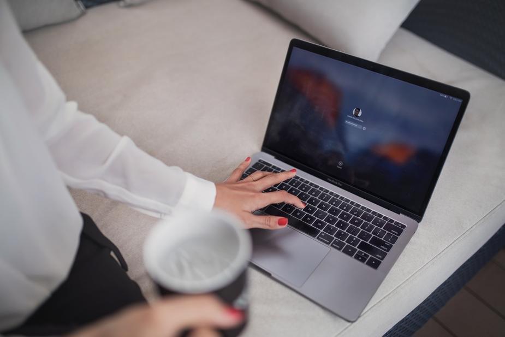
Input: does point x=218, y=76 sit closer to the lens than the silver laptop at x=349, y=170 does
Return a boolean.
Output: false
Input: Along the viewing direction, how far away is the laptop screen? A rough figure will do. Say it as you would aloud.
Output: ninety-five centimetres
Input: Where along the depth axis is the screen bezel, counting from the camera? A rough figure will do. Say it as you would aloud.
Output: ninety-two centimetres
Input: The laptop keyboard at x=334, y=218 from the silver laptop at x=349, y=170, distance? A rough figure will do. Say it as you would aloud.
Output: nine centimetres
Input: Looking at this photo, what's the depth of the laptop keyboard? A rough figure will do. Say it as you would aloud.
Output: ninety-three centimetres
